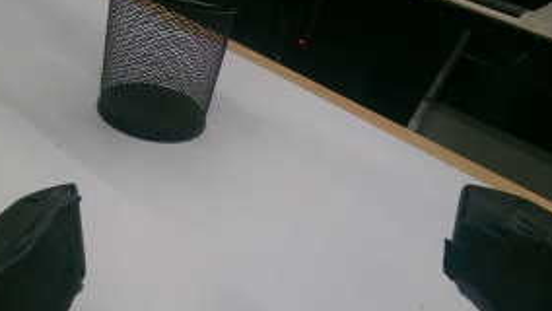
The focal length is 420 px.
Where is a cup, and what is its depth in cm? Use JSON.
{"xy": [173, 10], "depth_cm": 25.2}
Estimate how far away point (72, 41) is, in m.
0.409
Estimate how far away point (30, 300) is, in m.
0.068
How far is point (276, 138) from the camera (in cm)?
35.1
